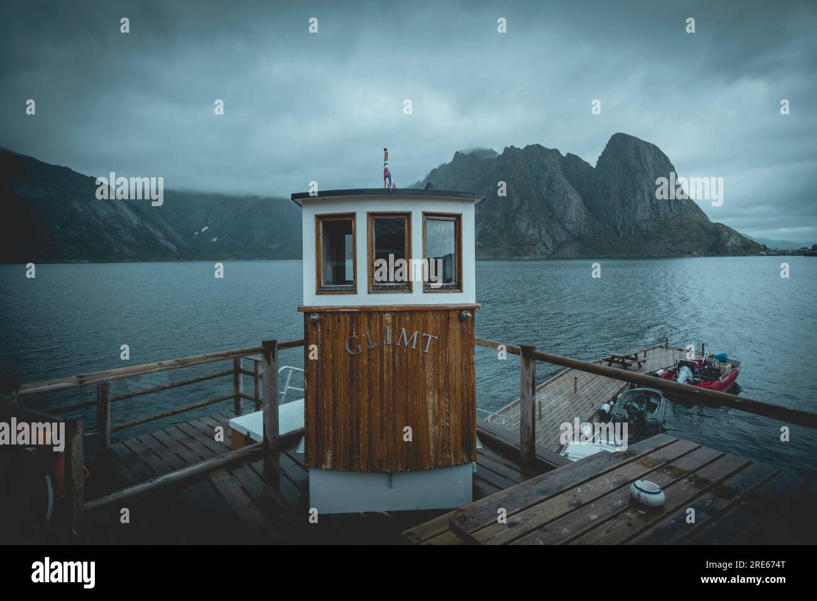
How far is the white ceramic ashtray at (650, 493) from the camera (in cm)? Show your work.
Edge pixels: (630, 485), (665, 501)
True span: about 32.1 cm
Span in pixels = sqrt((665 - 630)^2 + (501 - 485)^2) = 38 px
Focal length: about 390 px
Distance = focal length * true span / span in pixels = 390 * 32.1 / 38 = 329.4 cm
